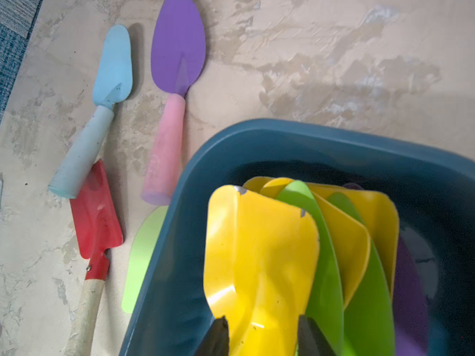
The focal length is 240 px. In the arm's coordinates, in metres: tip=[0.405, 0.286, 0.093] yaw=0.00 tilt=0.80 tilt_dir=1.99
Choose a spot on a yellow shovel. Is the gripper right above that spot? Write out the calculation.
Yellow shovel: pixel (261, 268)
Going straight down, the gripper lands at: (281, 321)
Error right in the picture ≈ -0.010 m
Error up in the picture ≈ 0.023 m
Picture right, in the arm's axes = (cos(yaw), sin(yaw)) = (cos(0.00), sin(0.00)) = (1.000, 0.000)
Picture up, in the arm's axes = (-sin(yaw), cos(yaw)) = (0.000, 1.000)
Move = error right × picture right + error up × picture up = -0.010 × (1.000, 0.000) + 0.023 × (0.000, 1.000) = (-0.010, 0.023) m
Target = tip + move = (0.405, 0.286) + (-0.010, 0.023) = (0.395, 0.309) m
Length of the move = √((-0.010)² + 0.023²) = 0.025 m
Lined up (within 0.02 m)? 0.025 ≥ 0.02, so no
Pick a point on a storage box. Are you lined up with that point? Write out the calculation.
Storage box: pixel (474, 181)
Going straight down, the gripper lands at: (281, 321)
Error right in the picture ≈ 0.078 m
Error up in the picture ≈ 0.052 m
Picture right, in the arm's axes = (cos(yaw), sin(yaw)) = (cos(0.00), sin(0.00)) = (1.000, 0.000)
Picture up, in the arm's axes = (-sin(yaw), cos(yaw)) = (0.000, 1.000)
Move = error right × picture right + error up × picture up = 0.078 × (1.000, 0.000) + 0.052 × (0.000, 1.000) = (0.078, 0.052) m
Target = tip + move = (0.405, 0.286) + (0.078, 0.052) = (0.483, 0.338) m
Length of the move = √(0.078² + 0.052²) = 0.094 m
Lined up (within 0.02 m)? 0.094 ≥ 0.02, so no
